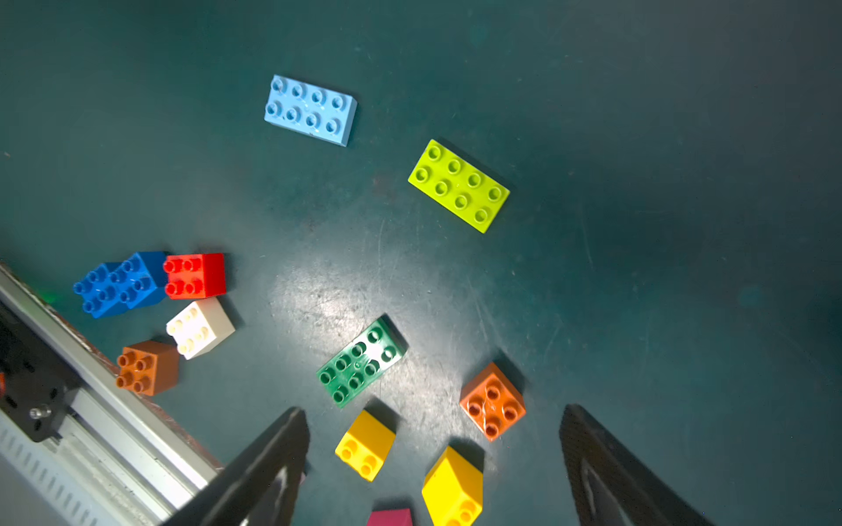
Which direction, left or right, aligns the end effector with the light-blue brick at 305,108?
Left.
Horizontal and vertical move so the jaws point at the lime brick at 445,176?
Right 1.2 cm, then up 4.4 cm.
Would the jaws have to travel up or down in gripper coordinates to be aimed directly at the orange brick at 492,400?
Down.
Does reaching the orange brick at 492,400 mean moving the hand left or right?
Right.
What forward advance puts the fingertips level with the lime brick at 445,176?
14.4 cm.
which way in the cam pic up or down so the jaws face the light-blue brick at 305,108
Up.
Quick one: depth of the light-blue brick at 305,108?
21.9 cm.
